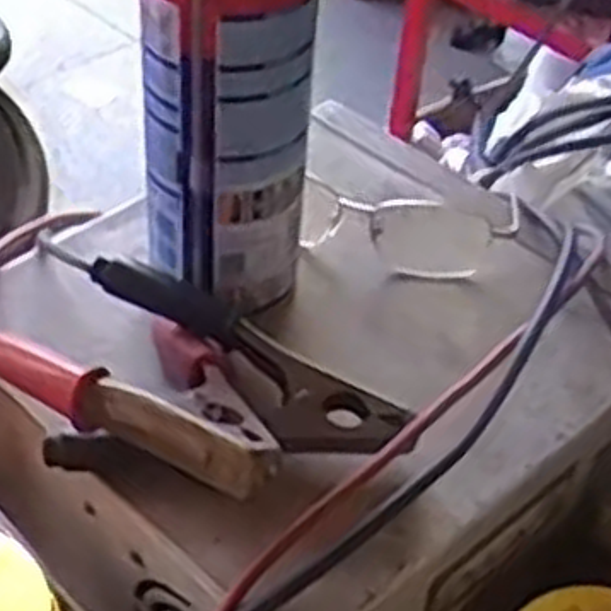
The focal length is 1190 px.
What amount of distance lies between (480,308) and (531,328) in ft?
0.183

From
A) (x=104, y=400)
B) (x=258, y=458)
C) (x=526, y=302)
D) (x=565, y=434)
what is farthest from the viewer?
(x=526, y=302)

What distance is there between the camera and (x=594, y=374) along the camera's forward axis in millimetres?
488

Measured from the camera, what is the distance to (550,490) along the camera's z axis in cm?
48.0

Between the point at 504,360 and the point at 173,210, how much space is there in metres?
0.141

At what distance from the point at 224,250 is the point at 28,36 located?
2.347 meters

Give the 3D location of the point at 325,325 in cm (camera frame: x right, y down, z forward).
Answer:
(0.8, 0.9, 51.3)

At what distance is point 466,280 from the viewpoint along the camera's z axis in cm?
53.5

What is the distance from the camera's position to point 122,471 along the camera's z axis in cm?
44.0

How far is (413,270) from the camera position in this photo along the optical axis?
0.538 metres

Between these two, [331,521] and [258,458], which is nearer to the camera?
[258,458]

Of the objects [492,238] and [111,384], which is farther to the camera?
[492,238]

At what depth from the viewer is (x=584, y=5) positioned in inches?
41.54

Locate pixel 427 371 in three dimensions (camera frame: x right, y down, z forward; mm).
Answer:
(50, 27, 496)

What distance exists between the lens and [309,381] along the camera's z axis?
442 mm

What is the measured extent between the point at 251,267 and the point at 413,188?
137 mm

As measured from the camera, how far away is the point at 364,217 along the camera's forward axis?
0.532 meters

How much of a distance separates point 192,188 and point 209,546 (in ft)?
0.442

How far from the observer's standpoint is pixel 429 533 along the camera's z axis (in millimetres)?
427

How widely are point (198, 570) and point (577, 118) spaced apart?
0.500 meters

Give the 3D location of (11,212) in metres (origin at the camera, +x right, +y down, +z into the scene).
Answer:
(-0.508, -0.161, 2.047)

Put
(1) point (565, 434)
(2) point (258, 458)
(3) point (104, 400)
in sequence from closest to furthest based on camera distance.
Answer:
1. (2) point (258, 458)
2. (3) point (104, 400)
3. (1) point (565, 434)

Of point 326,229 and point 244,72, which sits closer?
point 244,72
